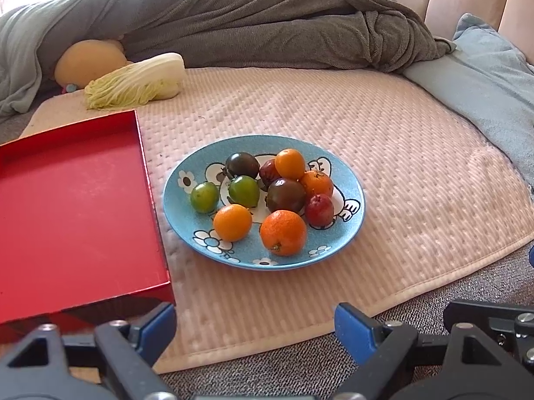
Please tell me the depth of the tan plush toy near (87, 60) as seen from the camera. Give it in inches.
Roughly 22.6 inches from the viewpoint.
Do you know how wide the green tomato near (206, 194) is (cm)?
About 2.9 centimeters across.
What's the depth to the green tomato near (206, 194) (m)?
Looks like 0.318 meters.
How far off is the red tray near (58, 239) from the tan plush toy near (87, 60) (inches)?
Straight line: 19.7 inches.
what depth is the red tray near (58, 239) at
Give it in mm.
299 millimeters.
